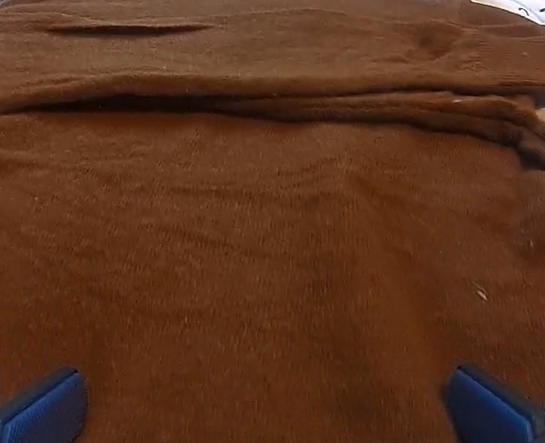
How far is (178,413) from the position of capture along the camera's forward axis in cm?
12.8

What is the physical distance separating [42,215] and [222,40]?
0.143m

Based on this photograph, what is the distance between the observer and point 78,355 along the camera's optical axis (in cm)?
14.2

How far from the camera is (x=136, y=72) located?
0.772 ft

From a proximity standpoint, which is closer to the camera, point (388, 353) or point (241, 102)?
point (388, 353)

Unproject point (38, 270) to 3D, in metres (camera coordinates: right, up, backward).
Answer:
(-0.073, -0.015, -0.165)

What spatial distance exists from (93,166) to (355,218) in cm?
10.2

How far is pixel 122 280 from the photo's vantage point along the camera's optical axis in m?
0.162

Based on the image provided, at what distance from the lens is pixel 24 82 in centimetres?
24.6

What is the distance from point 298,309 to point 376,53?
16.2 centimetres

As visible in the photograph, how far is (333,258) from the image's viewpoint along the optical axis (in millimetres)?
163

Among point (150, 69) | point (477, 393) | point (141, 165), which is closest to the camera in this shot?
point (477, 393)

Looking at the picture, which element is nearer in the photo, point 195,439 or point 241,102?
point 195,439

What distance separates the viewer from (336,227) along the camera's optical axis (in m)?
0.172

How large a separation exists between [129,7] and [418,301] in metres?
0.278

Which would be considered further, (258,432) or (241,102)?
(241,102)

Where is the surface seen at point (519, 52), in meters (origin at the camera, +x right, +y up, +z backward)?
(0.129, 0.090, -0.266)

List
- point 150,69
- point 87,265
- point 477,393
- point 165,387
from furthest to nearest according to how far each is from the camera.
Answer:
point 150,69 → point 87,265 → point 165,387 → point 477,393

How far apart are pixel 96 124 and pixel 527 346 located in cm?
18.6

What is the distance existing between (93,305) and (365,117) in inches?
5.20

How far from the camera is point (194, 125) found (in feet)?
0.750

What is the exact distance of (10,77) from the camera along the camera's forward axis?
9.99 inches

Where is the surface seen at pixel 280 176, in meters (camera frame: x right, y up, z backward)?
(0.003, 0.016, -0.199)
